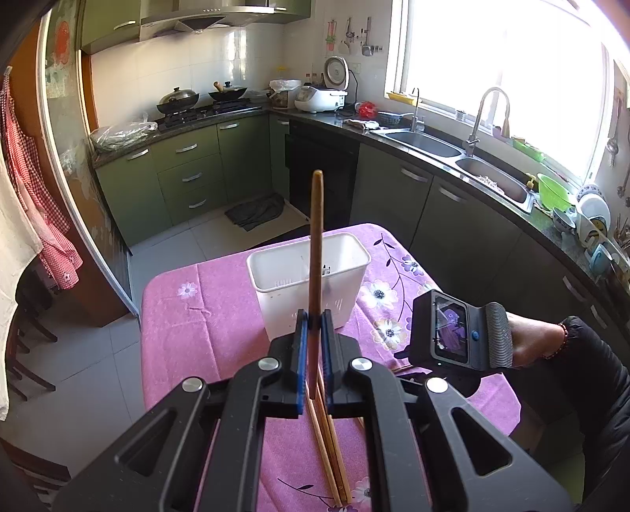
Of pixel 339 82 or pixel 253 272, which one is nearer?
pixel 253 272

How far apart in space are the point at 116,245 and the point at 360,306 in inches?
62.48

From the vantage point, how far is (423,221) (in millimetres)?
949

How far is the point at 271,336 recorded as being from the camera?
1.098 feet

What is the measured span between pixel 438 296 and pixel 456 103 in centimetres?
151.9

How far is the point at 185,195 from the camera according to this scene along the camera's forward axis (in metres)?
1.531

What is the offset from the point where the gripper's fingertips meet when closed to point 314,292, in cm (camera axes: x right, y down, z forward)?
(0.1, -1.7, -0.3)

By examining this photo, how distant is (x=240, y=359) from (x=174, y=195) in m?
1.534

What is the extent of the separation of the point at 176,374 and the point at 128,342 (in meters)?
1.106

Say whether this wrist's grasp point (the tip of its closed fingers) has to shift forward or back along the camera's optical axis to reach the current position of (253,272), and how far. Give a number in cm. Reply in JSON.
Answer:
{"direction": "forward", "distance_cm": 15.1}

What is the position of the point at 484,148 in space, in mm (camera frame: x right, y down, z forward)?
(943, -603, 982)

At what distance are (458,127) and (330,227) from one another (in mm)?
1046

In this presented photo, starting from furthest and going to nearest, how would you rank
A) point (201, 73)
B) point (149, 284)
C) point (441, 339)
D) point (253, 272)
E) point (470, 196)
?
point (201, 73)
point (470, 196)
point (149, 284)
point (253, 272)
point (441, 339)

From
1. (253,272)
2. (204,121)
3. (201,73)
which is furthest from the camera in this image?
(201,73)

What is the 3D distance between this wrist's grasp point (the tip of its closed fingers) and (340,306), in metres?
0.215

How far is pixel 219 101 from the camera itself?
146.9cm

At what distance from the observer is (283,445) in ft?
0.838

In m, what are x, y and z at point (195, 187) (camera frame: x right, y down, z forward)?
(-0.836, -0.507, 1.542)

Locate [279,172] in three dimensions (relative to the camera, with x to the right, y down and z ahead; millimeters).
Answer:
(-256, -658, 1769)

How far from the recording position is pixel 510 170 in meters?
0.894

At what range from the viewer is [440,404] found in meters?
0.056

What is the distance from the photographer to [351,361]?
8.1 centimetres

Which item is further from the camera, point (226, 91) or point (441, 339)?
point (226, 91)

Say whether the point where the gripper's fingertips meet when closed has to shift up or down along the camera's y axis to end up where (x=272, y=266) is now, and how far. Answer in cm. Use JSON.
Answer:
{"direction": "up", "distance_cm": 2.5}

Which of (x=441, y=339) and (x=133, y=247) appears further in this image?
(x=133, y=247)

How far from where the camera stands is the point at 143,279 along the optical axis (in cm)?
134.1

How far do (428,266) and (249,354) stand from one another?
3.052ft
